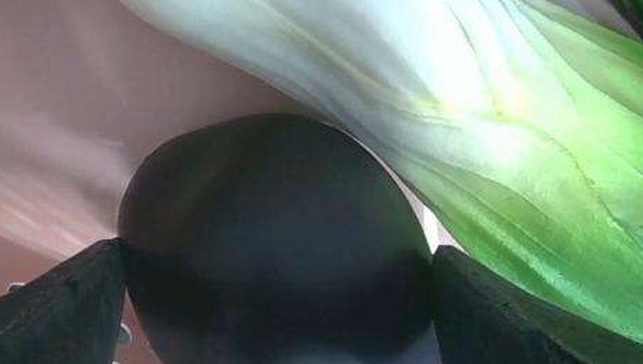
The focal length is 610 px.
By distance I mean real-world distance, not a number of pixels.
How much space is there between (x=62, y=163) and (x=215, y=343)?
0.073m

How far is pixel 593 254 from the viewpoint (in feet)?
0.468

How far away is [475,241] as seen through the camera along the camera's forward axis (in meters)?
0.154

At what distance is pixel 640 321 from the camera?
0.157 meters

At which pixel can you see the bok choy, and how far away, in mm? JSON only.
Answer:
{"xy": [488, 109], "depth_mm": 130}

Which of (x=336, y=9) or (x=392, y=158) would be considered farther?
(x=392, y=158)

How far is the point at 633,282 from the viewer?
0.478ft

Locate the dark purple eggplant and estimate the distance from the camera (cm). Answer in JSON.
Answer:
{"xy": [292, 291], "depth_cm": 12.8}

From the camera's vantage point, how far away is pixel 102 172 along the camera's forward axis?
172mm

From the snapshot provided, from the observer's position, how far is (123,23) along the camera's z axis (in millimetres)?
152

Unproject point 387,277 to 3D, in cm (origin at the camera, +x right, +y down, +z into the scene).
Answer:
(1.4, 2.1, 13.4)

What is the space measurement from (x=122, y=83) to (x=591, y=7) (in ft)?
0.435

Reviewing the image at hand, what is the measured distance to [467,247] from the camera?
15.9 centimetres

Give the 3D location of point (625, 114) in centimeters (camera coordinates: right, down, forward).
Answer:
(6.6, -1.5, 13.6)

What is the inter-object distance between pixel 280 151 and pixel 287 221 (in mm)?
17

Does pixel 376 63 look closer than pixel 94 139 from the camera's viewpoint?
Yes

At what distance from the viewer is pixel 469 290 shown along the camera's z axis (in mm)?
118

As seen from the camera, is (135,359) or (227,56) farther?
(135,359)

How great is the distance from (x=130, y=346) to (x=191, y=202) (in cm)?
6.7
